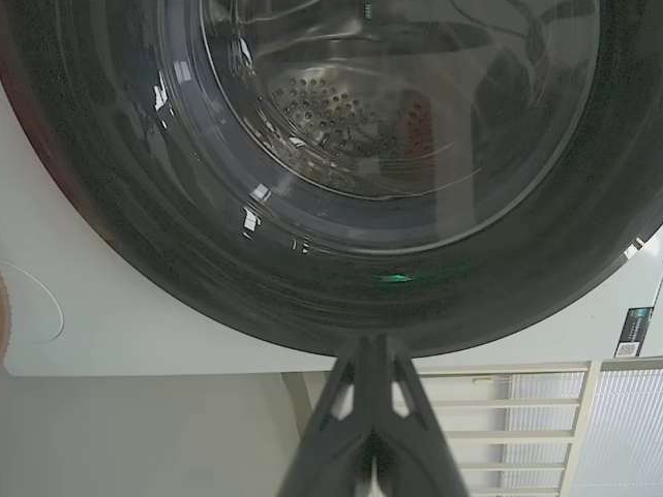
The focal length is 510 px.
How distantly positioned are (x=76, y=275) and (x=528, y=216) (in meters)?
0.377

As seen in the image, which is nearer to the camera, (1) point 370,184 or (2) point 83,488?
(1) point 370,184

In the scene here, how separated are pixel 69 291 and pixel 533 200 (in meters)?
0.397

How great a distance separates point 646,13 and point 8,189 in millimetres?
463

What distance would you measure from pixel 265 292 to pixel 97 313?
0.512 ft

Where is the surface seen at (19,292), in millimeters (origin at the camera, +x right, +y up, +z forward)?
(-275, -40, 470)

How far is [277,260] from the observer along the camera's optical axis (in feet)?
1.410

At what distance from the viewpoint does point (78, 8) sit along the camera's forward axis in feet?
1.094

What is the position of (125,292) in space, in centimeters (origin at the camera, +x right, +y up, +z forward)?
(-17.3, -3.9, 44.5)

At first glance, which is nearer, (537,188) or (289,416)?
(537,188)

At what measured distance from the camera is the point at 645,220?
0.341 m

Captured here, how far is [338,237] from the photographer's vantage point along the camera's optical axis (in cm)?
42.9

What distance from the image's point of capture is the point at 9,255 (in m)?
0.452

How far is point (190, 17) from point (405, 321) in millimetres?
274

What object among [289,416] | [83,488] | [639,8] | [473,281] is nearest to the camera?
[639,8]

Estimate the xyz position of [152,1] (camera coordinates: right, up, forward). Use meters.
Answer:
(-0.112, 0.157, 0.345)

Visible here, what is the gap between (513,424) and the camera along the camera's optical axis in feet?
5.761

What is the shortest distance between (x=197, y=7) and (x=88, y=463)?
2.123 feet

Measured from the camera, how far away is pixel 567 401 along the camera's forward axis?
1629 millimetres

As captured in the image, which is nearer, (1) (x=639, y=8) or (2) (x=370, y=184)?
(1) (x=639, y=8)

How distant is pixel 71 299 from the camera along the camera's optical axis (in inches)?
18.15

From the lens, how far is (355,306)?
17.02 inches

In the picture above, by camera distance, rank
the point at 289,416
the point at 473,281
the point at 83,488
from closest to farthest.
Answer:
1. the point at 473,281
2. the point at 83,488
3. the point at 289,416
